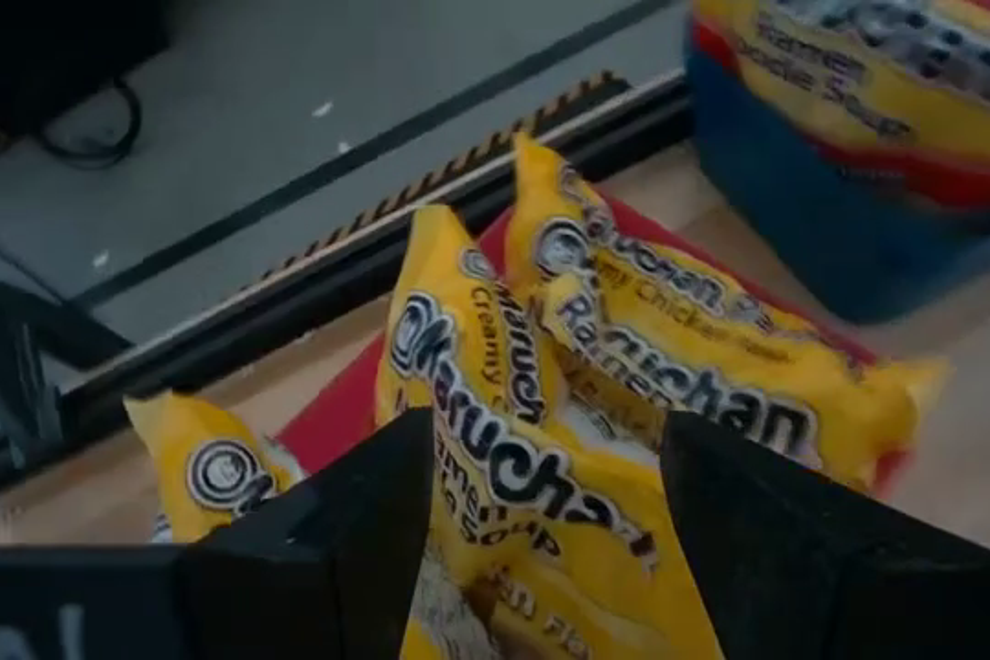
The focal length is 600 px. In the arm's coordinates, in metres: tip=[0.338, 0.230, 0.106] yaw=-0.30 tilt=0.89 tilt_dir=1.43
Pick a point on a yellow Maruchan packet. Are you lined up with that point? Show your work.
Yellow Maruchan packet: at (671, 341)
Going straight down, the gripper lands at: (562, 464)
Gap right in the picture ≈ 0.027 m
Gap up in the picture ≈ 0.034 m
Picture right, in the arm's axes = (cos(yaw), sin(yaw)) = (cos(-0.30), sin(-0.30)) = (0.955, -0.296)
Picture up, in the arm's axes = (-sin(yaw), cos(yaw)) = (0.296, 0.955)
Move = gap right × picture right + gap up × picture up = 0.027 × (0.955, -0.296) + 0.034 × (0.296, 0.955) = (0.036, 0.024) m
New position = tip + move = (0.338, 0.230) + (0.036, 0.024) = (0.374, 0.254) m
Length of the move = √(0.036² + 0.024²) = 0.043 m
Lined up (within 0.02 m)? 0.043 ≥ 0.02, so no
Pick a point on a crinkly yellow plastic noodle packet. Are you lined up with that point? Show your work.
Crinkly yellow plastic noodle packet: at (565, 514)
Going straight down, the gripper lands at: (562, 464)
Gap right in the picture ≈ -0.001 m
Gap up in the picture ≈ -0.008 m
Picture right, in the arm's axes = (cos(yaw), sin(yaw)) = (cos(-0.30), sin(-0.30)) = (0.955, -0.296)
Picture up, in the arm's axes = (-sin(yaw), cos(yaw)) = (0.296, 0.955)
Move = gap right × picture right + gap up × picture up = -0.001 × (0.955, -0.296) + (-0.008) × (0.296, 0.955) = (-0.003, -0.007) m
New position = tip + move = (0.338, 0.230) + (-0.003, -0.007) = (0.335, 0.223) m
Length of the move = √((-0.003)² + (-0.007)²) = 0.008 m
Lined up (within 0.02 m)? 0.008 < 0.02, so yes
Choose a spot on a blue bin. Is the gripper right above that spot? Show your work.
Blue bin: at (880, 255)
Going straight down, the gripper lands at: (562, 464)
Gap right in the picture ≈ 0.097 m
Gap up in the picture ≈ 0.073 m
Picture right, in the arm's axes = (cos(yaw), sin(yaw)) = (cos(-0.30), sin(-0.30)) = (0.955, -0.296)
Picture up, in the arm's axes = (-sin(yaw), cos(yaw)) = (0.296, 0.955)
Move = gap right × picture right + gap up × picture up = 0.097 × (0.955, -0.296) + 0.073 × (0.296, 0.955) = (0.114, 0.041) m
New position = tip + move = (0.338, 0.230) + (0.114, 0.041) = (0.452, 0.271) m
Length of the move = √(0.114² + 0.041²) = 0.121 m
Lined up (within 0.02 m)? 0.121 ≥ 0.02, so no
